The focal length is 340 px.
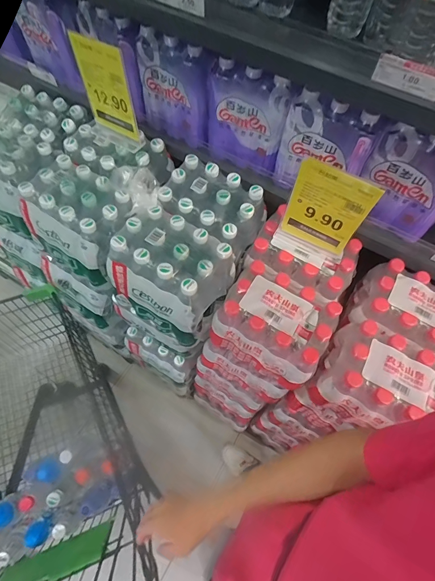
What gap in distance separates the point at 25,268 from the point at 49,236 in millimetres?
388

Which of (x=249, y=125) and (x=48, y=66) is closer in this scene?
(x=249, y=125)

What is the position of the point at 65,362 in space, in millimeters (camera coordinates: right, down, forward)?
(-516, 243, 1134)

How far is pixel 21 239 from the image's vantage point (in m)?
1.006

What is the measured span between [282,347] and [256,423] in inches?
26.42

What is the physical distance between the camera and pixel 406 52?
48.4 centimetres

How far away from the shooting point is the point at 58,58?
85.5 centimetres

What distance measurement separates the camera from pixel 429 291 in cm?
72.2

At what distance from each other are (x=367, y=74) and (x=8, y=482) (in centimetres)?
134.1

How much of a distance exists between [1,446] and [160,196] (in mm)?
912

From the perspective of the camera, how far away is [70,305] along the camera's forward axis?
3.518 ft

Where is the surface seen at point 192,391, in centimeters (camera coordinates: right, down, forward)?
(-9.9, 40.4, 134.3)

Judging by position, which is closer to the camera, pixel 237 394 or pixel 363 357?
pixel 363 357

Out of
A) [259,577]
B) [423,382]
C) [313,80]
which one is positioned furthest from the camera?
[423,382]

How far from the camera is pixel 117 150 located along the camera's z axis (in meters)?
0.827

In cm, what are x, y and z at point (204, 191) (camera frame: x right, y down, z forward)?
(-3.1, -23.2, 78.5)

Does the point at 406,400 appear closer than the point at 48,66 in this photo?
Yes

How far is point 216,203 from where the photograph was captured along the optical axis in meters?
0.766

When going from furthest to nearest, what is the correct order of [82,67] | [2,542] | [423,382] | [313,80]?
[2,542], [82,67], [423,382], [313,80]

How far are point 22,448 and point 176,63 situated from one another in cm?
115.6

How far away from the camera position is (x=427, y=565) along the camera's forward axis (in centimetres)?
20.4

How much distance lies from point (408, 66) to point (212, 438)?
4.606 feet

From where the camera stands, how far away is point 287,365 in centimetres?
69.8
